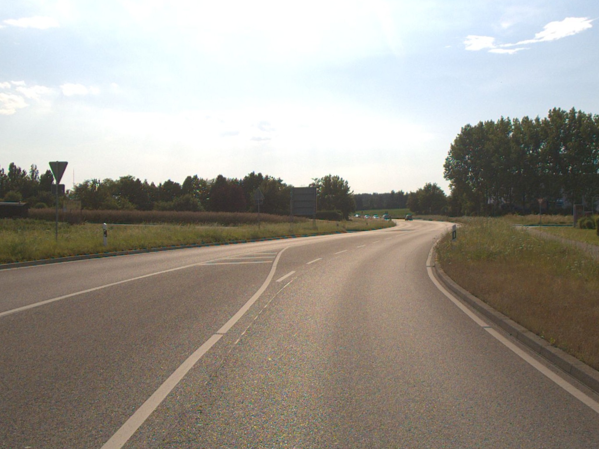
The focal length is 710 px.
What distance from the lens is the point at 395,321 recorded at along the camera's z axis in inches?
406

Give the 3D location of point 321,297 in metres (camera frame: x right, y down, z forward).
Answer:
(0.41, 1.31, 13.43)

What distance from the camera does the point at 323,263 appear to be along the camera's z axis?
73.2 feet

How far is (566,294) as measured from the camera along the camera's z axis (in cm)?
1237

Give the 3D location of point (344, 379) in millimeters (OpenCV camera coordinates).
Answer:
(423, 1388, 6700)

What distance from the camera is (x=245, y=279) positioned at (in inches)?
658

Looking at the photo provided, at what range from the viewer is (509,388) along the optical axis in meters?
6.59

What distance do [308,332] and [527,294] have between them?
14.3ft

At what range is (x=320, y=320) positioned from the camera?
410 inches

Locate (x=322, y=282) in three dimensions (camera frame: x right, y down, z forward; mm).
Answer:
(529, 1255, 16188)

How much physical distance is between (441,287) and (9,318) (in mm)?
8932

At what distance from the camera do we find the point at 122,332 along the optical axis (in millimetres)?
9047

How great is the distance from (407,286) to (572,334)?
743cm

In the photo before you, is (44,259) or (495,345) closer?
(495,345)

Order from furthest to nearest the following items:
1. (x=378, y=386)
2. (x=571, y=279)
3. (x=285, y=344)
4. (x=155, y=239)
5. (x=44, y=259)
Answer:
(x=155, y=239)
(x=44, y=259)
(x=571, y=279)
(x=285, y=344)
(x=378, y=386)

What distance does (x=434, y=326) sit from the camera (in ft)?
32.9

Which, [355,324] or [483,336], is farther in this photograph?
[355,324]

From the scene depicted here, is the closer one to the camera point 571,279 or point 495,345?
point 495,345

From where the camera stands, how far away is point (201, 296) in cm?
1310

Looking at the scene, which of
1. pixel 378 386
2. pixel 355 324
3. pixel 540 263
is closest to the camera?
pixel 378 386

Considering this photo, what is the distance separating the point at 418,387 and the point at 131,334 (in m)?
3.98

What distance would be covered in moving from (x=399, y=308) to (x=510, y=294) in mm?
1894

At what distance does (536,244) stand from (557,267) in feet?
18.5
